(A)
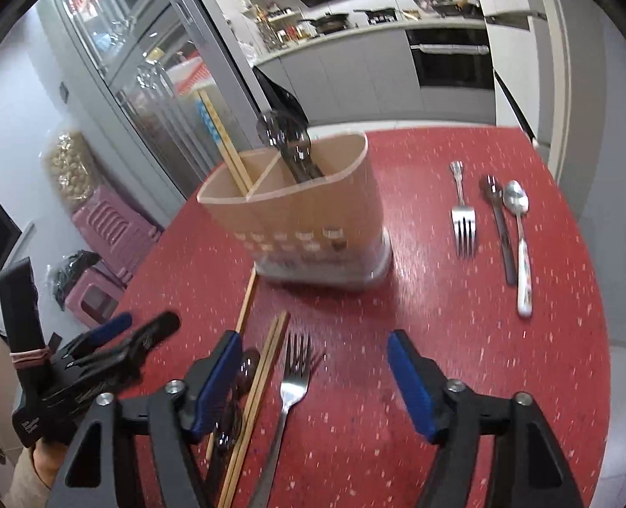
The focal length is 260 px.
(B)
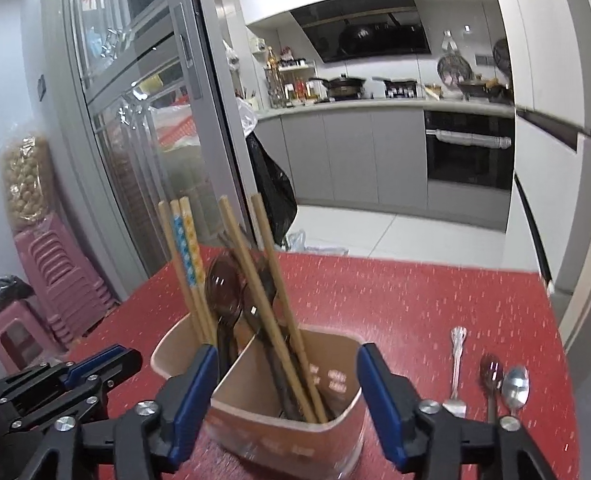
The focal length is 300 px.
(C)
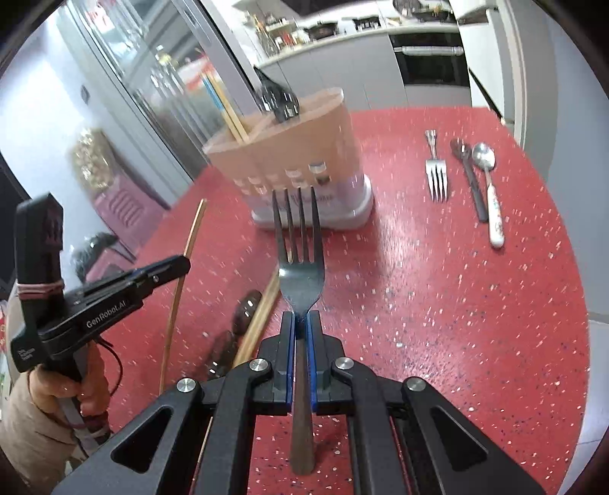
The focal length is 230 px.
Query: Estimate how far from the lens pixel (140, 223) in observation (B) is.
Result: 102.2 cm
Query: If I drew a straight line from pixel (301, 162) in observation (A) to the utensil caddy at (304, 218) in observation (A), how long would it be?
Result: 6.5 cm
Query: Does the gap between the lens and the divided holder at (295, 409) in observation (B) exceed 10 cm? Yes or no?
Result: yes
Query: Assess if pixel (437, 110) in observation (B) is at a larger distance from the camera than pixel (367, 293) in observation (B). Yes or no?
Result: yes
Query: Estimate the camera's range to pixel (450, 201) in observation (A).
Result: 29.2 cm
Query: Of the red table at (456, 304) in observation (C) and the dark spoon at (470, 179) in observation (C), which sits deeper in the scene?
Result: the dark spoon
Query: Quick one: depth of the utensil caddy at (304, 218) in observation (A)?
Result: 19.4 cm
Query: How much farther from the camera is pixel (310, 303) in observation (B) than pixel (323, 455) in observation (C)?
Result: 30.5 cm
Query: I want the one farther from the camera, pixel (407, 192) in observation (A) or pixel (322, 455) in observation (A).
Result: pixel (407, 192) in observation (A)
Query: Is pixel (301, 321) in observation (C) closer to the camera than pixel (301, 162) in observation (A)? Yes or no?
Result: yes
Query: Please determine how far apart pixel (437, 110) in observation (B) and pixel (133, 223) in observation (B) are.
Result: 168.0 cm
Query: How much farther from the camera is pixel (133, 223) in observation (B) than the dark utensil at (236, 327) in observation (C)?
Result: 79.6 cm
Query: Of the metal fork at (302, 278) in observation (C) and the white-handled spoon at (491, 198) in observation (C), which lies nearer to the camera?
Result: the metal fork
